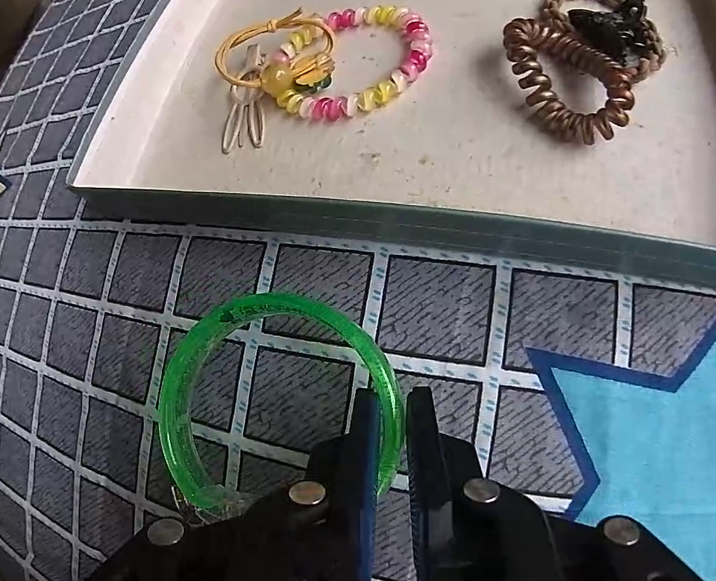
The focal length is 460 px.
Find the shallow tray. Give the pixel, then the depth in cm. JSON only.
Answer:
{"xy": [400, 220], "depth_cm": 13.2}

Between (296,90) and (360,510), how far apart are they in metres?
0.162

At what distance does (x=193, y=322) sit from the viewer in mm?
175

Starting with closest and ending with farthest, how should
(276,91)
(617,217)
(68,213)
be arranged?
1. (617,217)
2. (276,91)
3. (68,213)

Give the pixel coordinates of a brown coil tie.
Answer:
(579,93)

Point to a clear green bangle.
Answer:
(222,367)

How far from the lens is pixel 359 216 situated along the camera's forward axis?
0.136 metres

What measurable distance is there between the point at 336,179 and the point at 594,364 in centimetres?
11.3

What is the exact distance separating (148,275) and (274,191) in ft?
0.223

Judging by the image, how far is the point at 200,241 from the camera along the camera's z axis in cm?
18.3

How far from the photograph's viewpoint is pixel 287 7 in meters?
0.207

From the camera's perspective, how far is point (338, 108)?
0.170 metres

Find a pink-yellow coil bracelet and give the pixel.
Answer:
(378, 62)

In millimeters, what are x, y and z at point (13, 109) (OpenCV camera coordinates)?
(-293, -150, 282)

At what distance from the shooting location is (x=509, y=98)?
15.9 cm

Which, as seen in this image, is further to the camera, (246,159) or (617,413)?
(246,159)

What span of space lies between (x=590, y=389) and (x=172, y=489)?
0.153 metres

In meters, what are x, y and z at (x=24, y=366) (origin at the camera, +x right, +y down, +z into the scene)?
(-0.183, 0.041, 0.200)

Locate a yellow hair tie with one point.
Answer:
(259, 51)

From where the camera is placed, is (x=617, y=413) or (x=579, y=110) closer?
(x=617, y=413)

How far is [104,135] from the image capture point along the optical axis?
0.604ft

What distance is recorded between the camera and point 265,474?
0.151 metres
